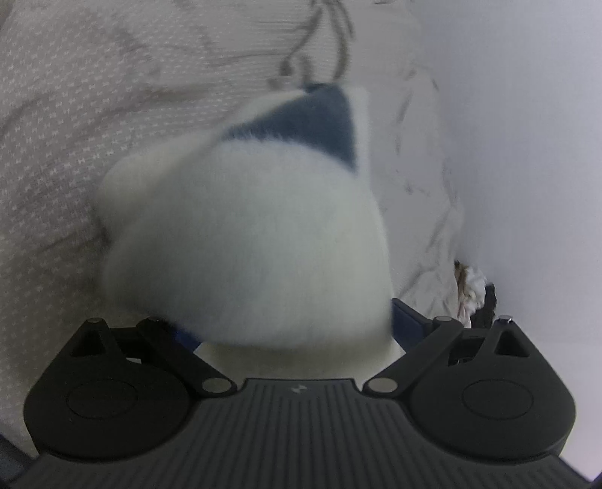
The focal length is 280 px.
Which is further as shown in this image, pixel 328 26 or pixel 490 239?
pixel 490 239

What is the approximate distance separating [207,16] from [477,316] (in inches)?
57.19

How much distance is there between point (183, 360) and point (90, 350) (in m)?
0.041

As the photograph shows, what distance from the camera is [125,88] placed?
0.128m

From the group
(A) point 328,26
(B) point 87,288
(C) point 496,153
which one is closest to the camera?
(B) point 87,288

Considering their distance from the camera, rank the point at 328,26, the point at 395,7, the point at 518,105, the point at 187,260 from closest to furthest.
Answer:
the point at 187,260 < the point at 328,26 < the point at 395,7 < the point at 518,105

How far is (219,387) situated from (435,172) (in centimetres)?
65.6

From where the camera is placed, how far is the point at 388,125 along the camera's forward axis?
390mm

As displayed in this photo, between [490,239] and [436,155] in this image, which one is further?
[490,239]

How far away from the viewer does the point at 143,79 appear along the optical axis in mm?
135

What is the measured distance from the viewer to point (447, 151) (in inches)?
26.85

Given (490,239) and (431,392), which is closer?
(431,392)

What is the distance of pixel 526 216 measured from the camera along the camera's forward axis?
3.201ft

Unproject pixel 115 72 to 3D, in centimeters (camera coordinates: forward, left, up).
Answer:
(12.0, 11.0, 9.8)

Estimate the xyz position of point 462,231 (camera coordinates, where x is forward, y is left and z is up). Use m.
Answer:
(1.213, -0.788, 0.026)

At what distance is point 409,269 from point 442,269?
256 millimetres

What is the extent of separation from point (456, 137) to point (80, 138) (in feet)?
4.293

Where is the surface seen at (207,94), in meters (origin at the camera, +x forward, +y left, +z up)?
(0.175, 0.066, 0.101)

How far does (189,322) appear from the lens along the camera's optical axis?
98mm

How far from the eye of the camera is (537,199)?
915 mm

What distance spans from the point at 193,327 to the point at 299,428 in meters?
0.064

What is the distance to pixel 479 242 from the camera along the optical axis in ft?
3.873

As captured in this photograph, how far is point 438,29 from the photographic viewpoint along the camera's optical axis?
868mm
